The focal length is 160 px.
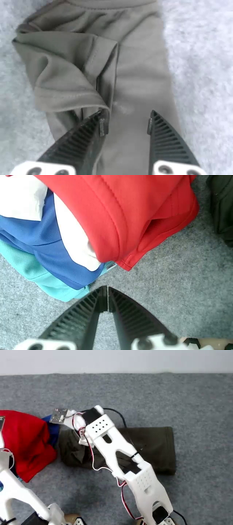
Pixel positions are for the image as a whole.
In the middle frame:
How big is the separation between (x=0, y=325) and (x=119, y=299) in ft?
0.965

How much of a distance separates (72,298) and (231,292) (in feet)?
0.708

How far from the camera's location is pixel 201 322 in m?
0.229

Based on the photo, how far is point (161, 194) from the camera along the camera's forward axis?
0.362 feet

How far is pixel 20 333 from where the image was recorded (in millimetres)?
293

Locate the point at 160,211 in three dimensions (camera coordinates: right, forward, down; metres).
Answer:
(0.044, 0.162, -0.050)

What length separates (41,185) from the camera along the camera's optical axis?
138 millimetres

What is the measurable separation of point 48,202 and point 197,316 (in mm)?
231

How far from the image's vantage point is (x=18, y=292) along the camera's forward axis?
278mm

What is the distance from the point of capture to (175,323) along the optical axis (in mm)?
235

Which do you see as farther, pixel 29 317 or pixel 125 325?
pixel 29 317

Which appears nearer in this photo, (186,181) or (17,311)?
(186,181)

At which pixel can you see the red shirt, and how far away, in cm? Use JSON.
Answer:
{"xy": [120, 211], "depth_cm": 9.7}

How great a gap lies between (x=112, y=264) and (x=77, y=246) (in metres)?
0.094

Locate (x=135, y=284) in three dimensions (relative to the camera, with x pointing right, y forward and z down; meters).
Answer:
(0.029, 0.238, 0.031)

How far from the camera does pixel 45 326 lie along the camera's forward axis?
0.282m

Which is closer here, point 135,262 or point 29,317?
point 135,262

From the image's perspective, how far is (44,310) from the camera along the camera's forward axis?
10.85 inches
